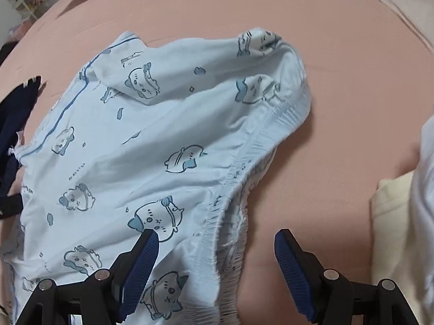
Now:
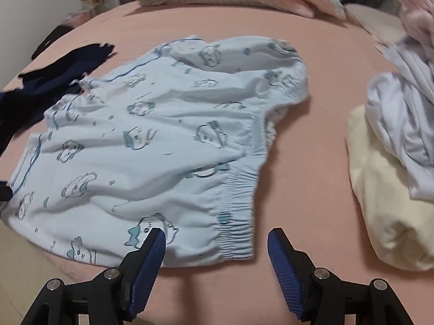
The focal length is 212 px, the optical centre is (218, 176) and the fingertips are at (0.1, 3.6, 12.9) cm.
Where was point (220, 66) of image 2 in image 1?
[162, 94]
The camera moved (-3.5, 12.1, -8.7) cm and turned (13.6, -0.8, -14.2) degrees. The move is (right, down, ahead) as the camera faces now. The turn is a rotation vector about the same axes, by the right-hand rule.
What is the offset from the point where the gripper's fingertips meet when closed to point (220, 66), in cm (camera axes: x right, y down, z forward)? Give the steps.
In image 1: (162, 94)
Lens distortion: too large to triangulate
Depth by eye ~ 26.5 cm
Right of the camera ~ 0.2 cm
Down from the camera ~ -15.2 cm
From the fingertips = (right, down, depth) - fingertips = (0.2, -15.2, 26.5) - (0.1, 3.6, 12.9) = (0.1, -18.8, 13.6) cm
If I closed now, would that point be between the fingertips? no
